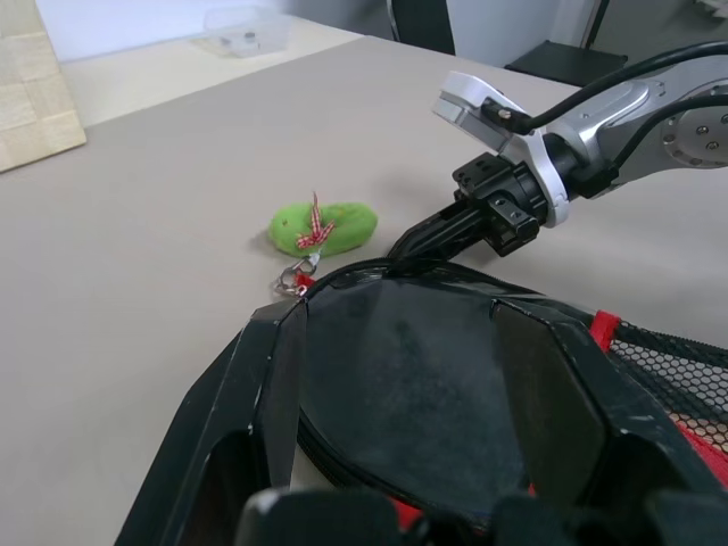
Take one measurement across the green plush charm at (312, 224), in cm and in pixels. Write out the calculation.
Physical span ≈ 7.8 cm
Edges: (268, 226), (376, 222)
Span in pixels = sqrt((376 - 268)^2 + (226 - 222)^2) = 108 px
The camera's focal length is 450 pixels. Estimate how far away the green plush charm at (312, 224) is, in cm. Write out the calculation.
Depth = focal length * physical span / span in pixels = 450 * 7.8 / 108 = 32.5 cm
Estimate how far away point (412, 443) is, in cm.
21.9
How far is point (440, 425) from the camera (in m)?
0.227
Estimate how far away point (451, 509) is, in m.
0.201
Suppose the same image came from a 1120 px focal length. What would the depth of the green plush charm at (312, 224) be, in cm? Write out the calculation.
Depth = focal length * physical span / span in pixels = 1120 * 7.8 / 108 = 80.9 cm
